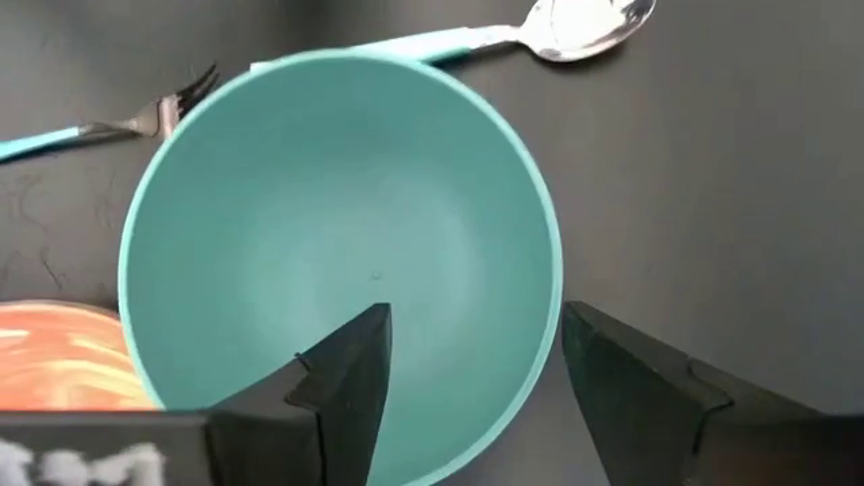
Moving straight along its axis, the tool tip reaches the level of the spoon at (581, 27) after 13cm.
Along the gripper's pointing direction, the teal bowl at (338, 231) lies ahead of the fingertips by 10cm.
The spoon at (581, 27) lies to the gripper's right.
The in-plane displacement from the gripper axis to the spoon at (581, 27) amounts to 6cm right and 8cm up.
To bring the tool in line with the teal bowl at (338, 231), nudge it left.
